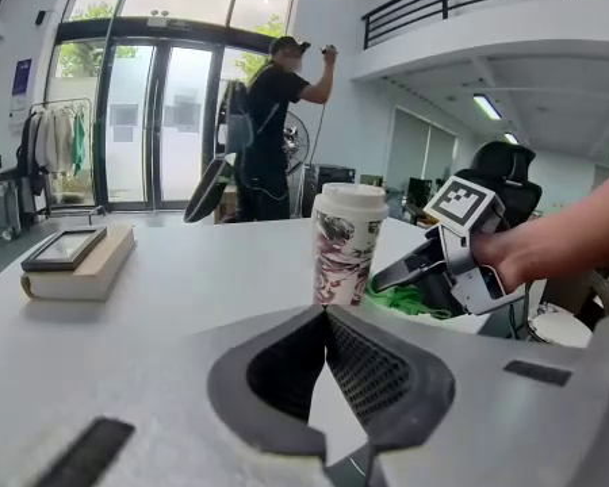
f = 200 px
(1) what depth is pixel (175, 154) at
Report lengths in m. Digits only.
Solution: 2.48
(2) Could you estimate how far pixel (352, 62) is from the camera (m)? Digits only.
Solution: 2.60
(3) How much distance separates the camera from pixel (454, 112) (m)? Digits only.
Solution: 3.71
